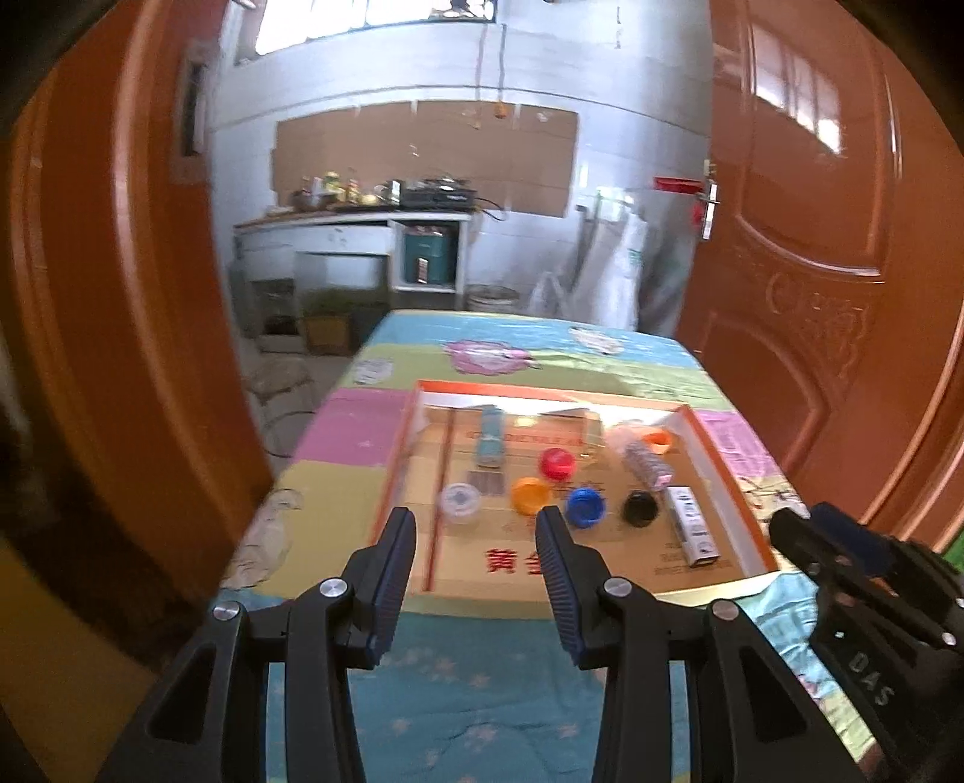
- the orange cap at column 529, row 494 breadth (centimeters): 3.3
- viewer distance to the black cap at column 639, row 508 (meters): 0.268
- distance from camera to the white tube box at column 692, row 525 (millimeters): 255
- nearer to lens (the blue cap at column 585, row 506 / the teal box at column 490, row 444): blue cap
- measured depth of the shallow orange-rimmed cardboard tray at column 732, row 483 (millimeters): 275
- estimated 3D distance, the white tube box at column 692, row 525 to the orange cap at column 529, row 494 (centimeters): 13.9
